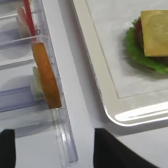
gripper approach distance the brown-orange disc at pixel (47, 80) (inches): 5.7
